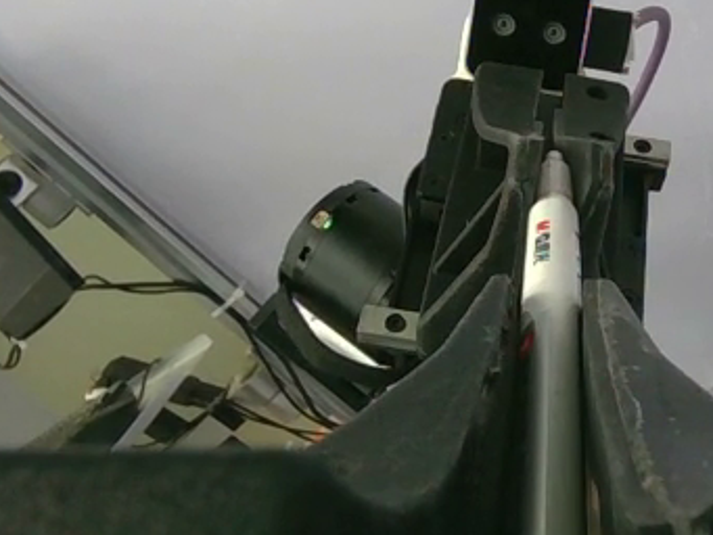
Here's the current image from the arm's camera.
[INFO] depth to pixel (561, 216): 169 millimeters
[INFO] depth to pixel (193, 389): 921 millimeters
[INFO] depth to pixel (651, 377): 96 millimeters
[INFO] depth to pixel (565, 130): 255 millimeters
[INFO] depth to pixel (362, 268): 355 millimeters
[INFO] depth to pixel (661, 207): 757 millimeters
[INFO] pixel (220, 197) observed depth: 831 millimeters
